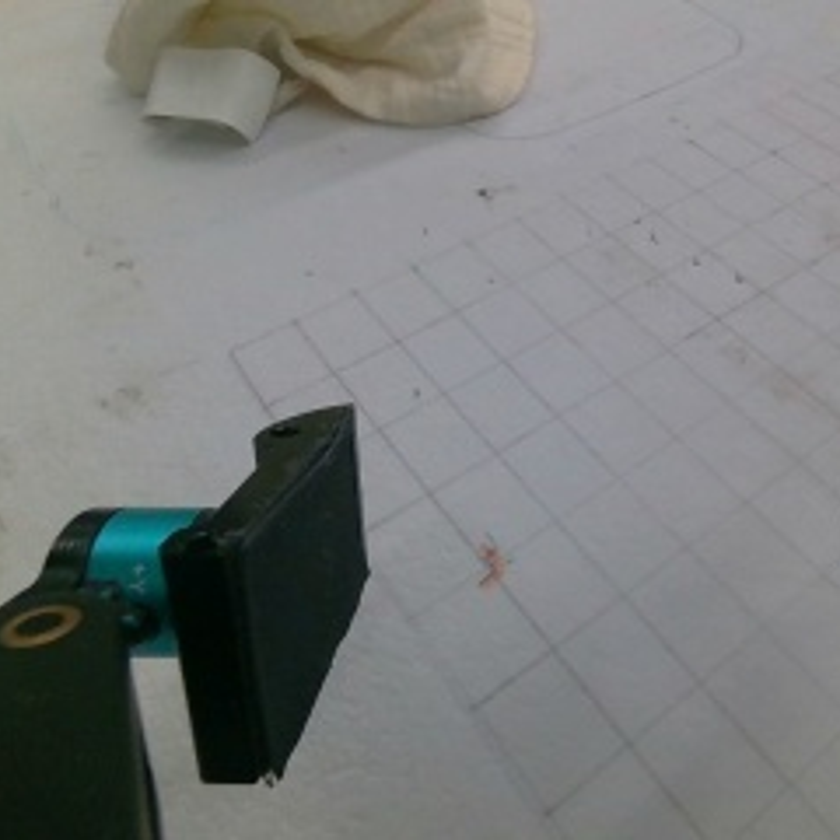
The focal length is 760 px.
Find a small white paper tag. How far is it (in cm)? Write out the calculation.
Position in the image: (211, 85)
Edge pixels: (154, 70), (272, 102)
Span in pixels = √((272 - 154)² + (102 - 70)²) = 122 px
Actual span ≈ 4.1 cm
Distance = focal length · actual span / span in pixels = 760 · 4.1 / 122 = 25.5 cm
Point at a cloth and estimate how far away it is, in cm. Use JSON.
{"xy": [418, 61], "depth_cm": 27.6}
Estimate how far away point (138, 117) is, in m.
0.281
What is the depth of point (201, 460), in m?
0.187
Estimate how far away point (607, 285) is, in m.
0.230
